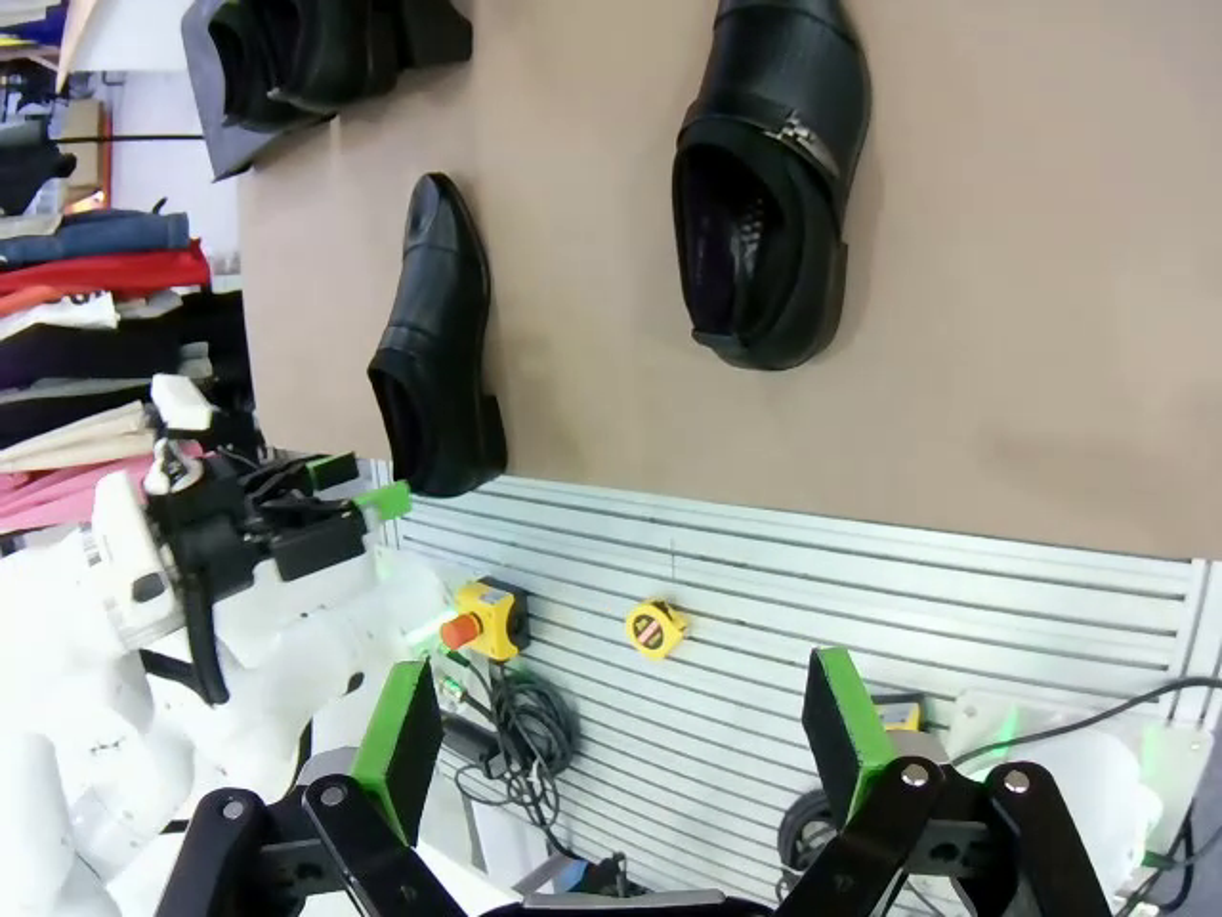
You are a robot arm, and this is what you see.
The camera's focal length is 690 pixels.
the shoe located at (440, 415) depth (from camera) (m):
0.527
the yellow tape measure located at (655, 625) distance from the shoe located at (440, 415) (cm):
31.8
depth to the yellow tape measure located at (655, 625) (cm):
69.7
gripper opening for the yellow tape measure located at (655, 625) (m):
0.055
